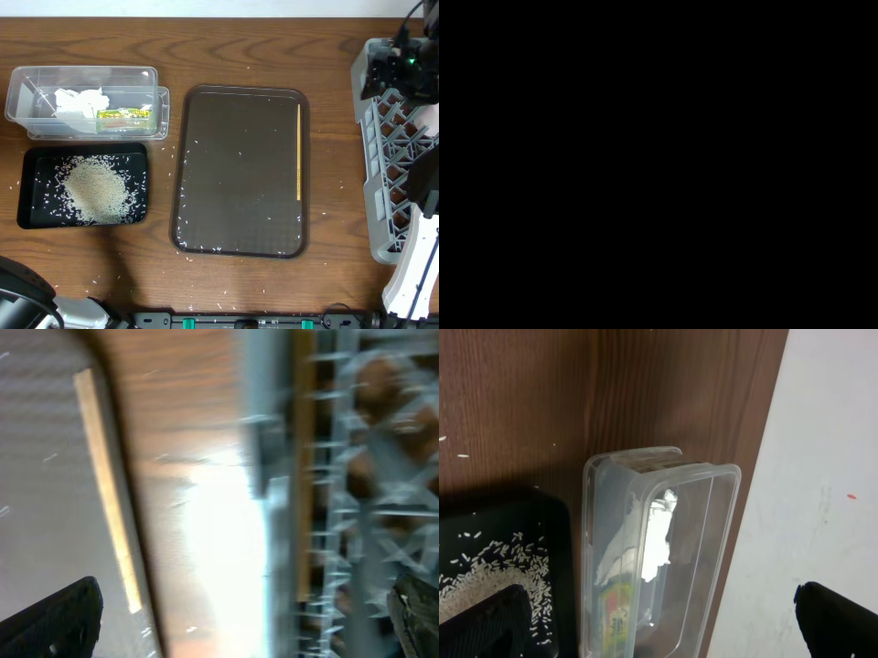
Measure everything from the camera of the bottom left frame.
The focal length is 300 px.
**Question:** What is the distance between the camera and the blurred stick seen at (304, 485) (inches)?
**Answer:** Maybe 8 inches.

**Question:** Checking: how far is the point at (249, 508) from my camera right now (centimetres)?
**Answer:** About 24 centimetres.

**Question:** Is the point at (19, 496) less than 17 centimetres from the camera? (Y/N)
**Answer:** N.

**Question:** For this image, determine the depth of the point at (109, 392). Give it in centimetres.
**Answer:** Around 22 centimetres.

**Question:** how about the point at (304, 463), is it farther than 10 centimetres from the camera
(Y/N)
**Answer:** Y.

